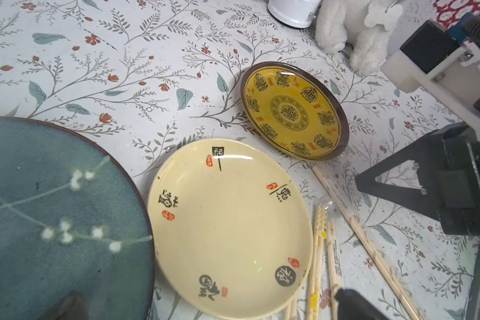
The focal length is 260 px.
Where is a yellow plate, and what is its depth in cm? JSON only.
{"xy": [293, 110], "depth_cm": 34.4}
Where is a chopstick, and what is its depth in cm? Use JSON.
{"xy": [333, 250], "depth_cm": 25.3}
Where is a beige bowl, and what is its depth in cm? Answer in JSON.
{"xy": [228, 214], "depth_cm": 23.7}
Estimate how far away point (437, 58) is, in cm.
20.0
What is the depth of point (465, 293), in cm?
28.0
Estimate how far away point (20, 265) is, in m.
0.172
